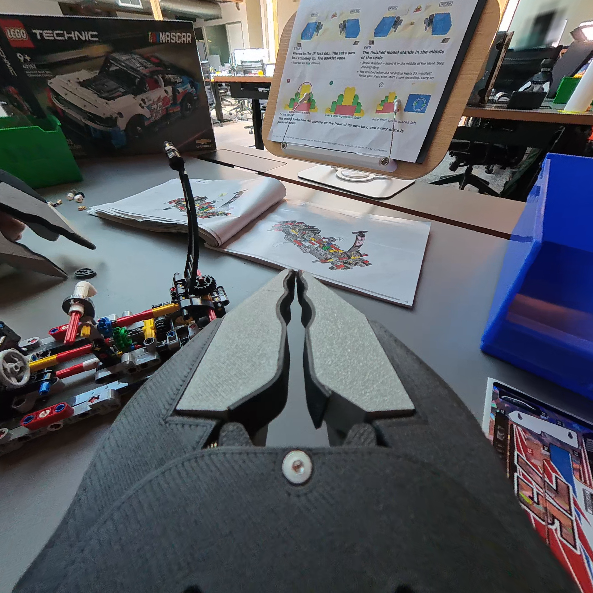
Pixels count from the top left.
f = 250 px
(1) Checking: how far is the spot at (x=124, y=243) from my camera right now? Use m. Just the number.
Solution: 0.351
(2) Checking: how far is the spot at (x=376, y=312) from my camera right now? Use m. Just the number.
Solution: 0.250
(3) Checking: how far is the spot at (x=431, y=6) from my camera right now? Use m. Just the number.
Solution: 0.349
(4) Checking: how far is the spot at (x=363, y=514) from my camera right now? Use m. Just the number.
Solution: 0.044
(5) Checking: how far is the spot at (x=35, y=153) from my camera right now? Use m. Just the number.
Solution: 0.475
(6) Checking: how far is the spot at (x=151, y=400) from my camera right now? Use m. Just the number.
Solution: 0.067
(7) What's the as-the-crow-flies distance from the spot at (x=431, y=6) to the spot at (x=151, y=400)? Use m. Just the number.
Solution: 0.566
